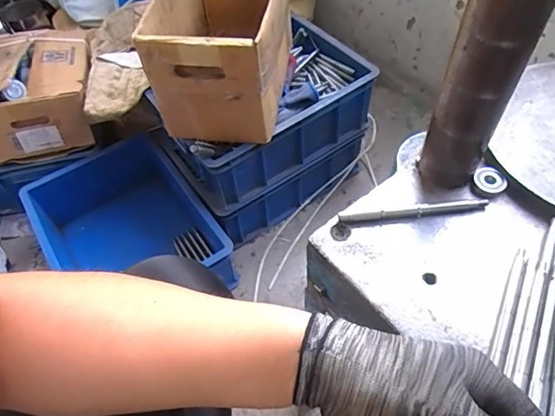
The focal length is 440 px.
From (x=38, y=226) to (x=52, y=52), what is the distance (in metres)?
0.402

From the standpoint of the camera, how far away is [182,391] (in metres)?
0.303

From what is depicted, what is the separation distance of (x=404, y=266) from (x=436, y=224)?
65 millimetres

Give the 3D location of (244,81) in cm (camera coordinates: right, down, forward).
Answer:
(-4.9, -19.2, 66.4)

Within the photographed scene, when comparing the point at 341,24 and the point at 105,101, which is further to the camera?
the point at 341,24

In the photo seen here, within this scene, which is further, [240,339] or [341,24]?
[341,24]

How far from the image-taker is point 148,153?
1014mm

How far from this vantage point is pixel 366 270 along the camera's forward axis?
44.8 centimetres

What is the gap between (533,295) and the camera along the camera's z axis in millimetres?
403

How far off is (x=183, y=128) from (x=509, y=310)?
1.898ft

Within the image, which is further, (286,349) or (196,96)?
(196,96)

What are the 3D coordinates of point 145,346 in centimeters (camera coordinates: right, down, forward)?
(-8.8, 9.3, 29.6)

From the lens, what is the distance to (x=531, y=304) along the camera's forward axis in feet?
1.305

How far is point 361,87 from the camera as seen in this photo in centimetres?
85.6

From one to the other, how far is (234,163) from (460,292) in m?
0.461

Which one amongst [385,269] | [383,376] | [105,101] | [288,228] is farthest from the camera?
[288,228]

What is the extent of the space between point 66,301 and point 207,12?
2.441 ft

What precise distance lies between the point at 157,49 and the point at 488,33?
1.510ft

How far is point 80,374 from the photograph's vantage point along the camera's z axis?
0.302 metres

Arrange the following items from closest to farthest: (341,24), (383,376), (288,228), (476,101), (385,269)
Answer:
(383,376) < (476,101) < (385,269) < (288,228) < (341,24)

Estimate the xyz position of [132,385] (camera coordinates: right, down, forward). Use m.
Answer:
(-0.099, 0.121, 0.301)

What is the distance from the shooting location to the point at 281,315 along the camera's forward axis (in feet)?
0.989

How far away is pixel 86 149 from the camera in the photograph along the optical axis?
3.211 feet
